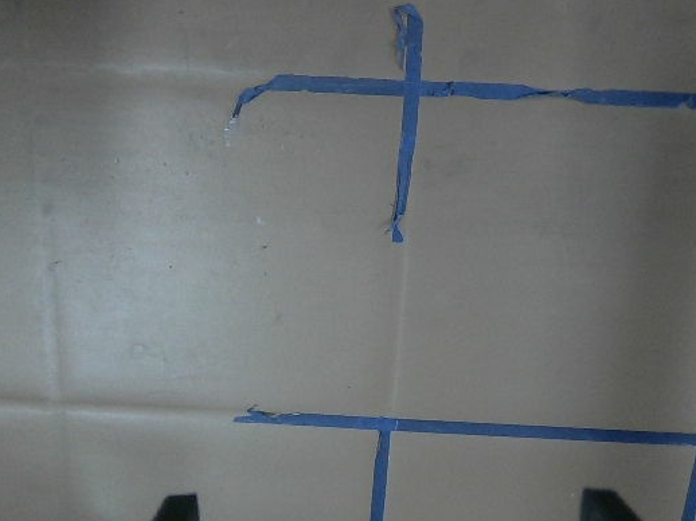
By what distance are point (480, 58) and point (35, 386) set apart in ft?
1.29

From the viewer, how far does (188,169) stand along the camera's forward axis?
424mm

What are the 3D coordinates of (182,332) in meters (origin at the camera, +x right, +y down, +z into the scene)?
(-0.120, 0.052, 0.451)

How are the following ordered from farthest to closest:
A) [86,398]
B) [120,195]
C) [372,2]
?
[86,398] → [120,195] → [372,2]

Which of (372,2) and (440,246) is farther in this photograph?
(440,246)

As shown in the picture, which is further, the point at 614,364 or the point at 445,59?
the point at 614,364

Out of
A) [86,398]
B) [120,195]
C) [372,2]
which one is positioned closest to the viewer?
[372,2]

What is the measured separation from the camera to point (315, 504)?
1.582 ft

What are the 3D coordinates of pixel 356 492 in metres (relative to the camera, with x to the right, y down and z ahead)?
(0.007, 0.180, 0.479)

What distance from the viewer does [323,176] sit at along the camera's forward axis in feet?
1.39

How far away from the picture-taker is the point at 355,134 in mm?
418

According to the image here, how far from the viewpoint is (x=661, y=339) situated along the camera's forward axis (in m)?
0.45

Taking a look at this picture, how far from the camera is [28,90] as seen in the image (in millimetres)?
414

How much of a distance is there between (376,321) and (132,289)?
176 mm

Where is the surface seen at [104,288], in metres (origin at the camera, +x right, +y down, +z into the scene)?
(-0.174, 0.020, 0.444)

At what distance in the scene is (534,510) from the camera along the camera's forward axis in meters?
0.48

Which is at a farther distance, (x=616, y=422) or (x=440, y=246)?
(x=616, y=422)

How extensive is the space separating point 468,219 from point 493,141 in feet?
0.18

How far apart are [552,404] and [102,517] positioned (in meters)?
0.36

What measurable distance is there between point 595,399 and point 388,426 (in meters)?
0.15

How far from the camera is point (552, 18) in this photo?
0.40 metres

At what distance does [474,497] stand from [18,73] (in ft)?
1.46

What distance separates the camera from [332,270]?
0.44 meters
